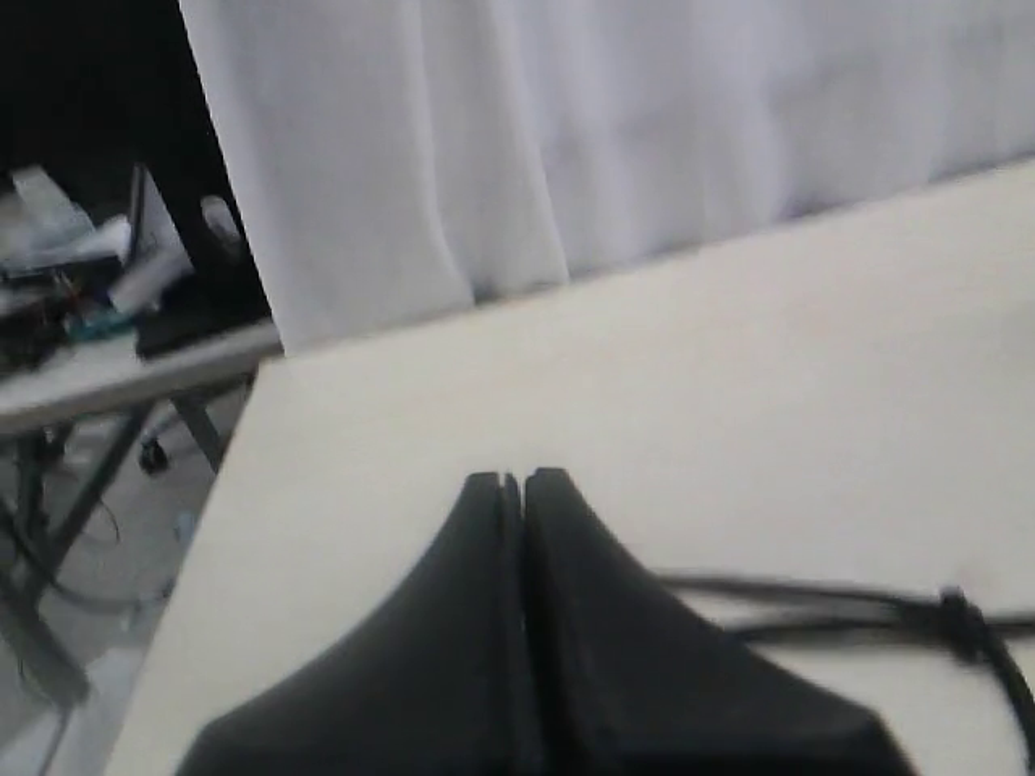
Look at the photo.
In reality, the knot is 0.7 inches wide.
